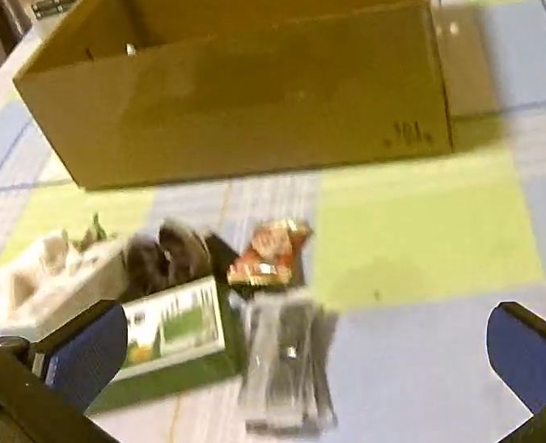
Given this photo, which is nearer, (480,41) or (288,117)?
(288,117)

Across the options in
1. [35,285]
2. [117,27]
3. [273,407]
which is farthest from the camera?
[117,27]

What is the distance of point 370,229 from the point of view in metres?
0.418

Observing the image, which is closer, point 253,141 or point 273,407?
point 273,407

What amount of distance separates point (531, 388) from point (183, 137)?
40.0cm

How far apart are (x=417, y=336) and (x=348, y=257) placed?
82 mm

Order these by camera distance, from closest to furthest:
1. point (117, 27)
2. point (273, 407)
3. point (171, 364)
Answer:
point (273, 407) → point (171, 364) → point (117, 27)

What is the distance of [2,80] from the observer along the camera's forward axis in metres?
0.791

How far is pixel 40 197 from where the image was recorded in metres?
0.566

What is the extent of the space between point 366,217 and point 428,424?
0.167m

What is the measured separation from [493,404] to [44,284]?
0.299 m

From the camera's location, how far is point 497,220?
38.7cm

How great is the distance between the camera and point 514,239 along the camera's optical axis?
0.372 m

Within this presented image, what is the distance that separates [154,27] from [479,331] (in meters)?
0.488

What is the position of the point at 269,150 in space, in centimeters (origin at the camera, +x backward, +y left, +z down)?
(-47.0, 0.3, -5.5)

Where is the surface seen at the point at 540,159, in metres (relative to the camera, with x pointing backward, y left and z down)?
(-0.411, -0.195, -0.043)

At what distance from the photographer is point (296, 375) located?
12.88 inches

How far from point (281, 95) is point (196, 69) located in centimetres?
6.4

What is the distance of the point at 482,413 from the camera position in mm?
298

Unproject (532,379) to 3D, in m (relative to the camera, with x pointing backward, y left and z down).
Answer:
(-0.104, -0.048, 0.031)

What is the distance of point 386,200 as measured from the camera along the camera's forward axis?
432mm

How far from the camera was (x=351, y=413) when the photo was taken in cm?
32.5
